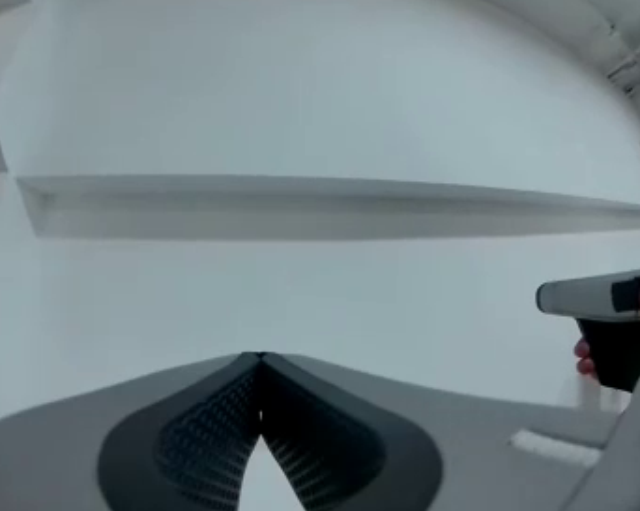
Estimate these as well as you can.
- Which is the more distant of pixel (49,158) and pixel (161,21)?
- Pixel (161,21)
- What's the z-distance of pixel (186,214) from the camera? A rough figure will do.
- 77 centimetres
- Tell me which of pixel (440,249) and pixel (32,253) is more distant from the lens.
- Pixel (440,249)
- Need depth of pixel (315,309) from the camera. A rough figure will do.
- 84 centimetres
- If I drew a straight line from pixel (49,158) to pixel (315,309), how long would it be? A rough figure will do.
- 89 centimetres
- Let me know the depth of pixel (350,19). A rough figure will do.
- 95 centimetres
